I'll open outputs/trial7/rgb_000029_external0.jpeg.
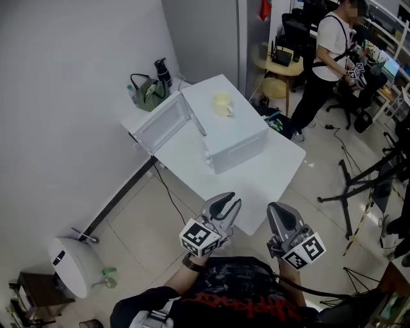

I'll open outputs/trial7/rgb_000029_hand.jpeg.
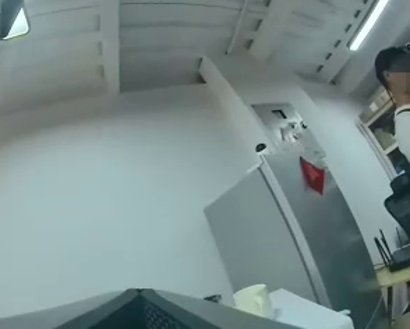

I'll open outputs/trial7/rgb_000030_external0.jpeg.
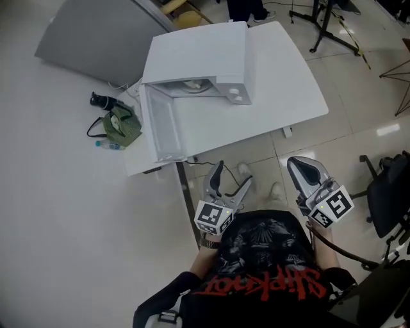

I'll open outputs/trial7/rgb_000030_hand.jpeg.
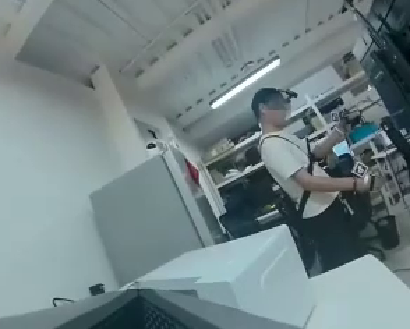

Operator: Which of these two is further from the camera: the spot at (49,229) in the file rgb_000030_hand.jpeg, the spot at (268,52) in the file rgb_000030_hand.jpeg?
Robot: spot at (268,52) in the file rgb_000030_hand.jpeg
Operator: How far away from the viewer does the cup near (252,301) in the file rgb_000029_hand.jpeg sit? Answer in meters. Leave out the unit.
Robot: 0.45
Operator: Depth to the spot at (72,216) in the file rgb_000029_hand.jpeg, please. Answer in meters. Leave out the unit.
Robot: 1.09
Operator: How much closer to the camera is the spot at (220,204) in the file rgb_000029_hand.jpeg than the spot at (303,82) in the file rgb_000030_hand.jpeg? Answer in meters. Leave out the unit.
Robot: 3.12
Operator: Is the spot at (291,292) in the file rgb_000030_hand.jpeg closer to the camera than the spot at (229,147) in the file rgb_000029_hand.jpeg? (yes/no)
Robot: yes
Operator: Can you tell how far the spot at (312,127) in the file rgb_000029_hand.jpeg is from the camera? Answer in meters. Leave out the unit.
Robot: 1.97
